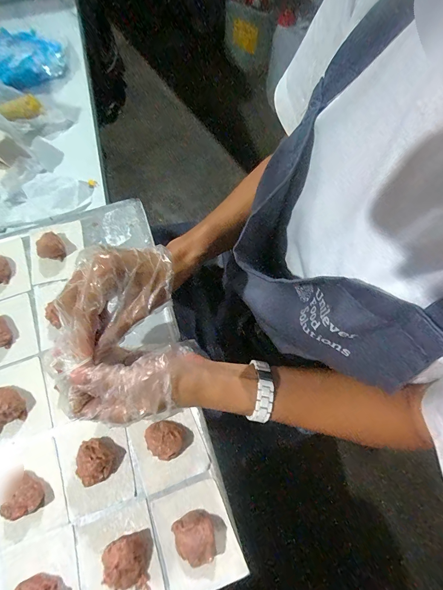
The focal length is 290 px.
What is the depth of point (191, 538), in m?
0.27
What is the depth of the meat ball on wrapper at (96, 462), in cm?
30.4
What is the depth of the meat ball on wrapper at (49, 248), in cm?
39.5
